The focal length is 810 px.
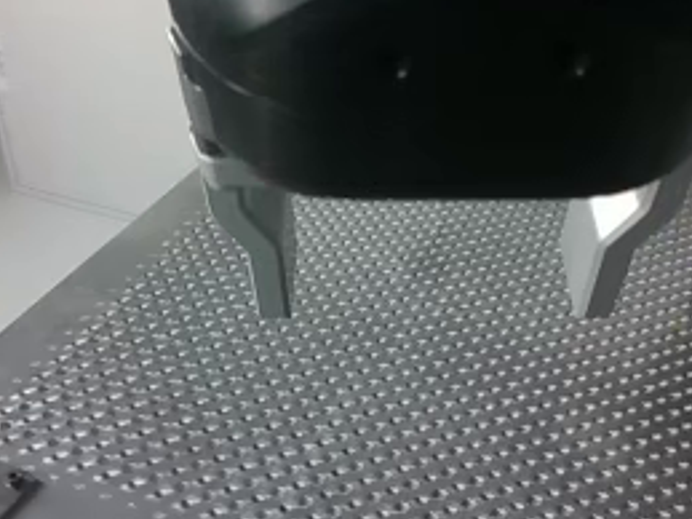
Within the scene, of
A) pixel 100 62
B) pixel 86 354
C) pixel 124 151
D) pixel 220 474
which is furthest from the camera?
pixel 124 151

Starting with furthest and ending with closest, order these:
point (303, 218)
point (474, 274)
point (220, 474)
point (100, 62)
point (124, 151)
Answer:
point (124, 151) > point (100, 62) > point (303, 218) > point (474, 274) > point (220, 474)

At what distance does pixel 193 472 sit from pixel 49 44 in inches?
58.12

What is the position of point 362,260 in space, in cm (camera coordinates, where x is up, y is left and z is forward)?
(-0.1, -1.5, 75.4)

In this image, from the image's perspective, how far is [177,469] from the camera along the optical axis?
55.0 cm

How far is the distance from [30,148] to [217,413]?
5.182ft

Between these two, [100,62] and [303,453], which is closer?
[303,453]

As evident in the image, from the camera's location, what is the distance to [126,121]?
182.3cm

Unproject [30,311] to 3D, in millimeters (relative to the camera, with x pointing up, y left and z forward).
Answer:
(-43, 259, 678)

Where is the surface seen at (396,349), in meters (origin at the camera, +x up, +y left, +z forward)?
(-0.073, -0.041, 0.656)

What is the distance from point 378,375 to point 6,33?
1.528 m

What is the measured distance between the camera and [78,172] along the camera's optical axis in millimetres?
1960

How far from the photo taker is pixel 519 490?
542mm

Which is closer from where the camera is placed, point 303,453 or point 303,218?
point 303,453

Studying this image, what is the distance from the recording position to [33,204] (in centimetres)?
207.1

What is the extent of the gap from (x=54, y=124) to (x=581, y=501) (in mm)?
1670

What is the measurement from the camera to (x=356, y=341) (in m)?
0.662

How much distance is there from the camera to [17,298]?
1781 mm

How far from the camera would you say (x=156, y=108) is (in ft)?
5.808

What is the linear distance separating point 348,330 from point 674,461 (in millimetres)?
266

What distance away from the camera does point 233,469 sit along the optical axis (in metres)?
0.550

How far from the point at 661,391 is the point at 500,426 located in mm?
137

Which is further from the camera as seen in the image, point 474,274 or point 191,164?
point 191,164
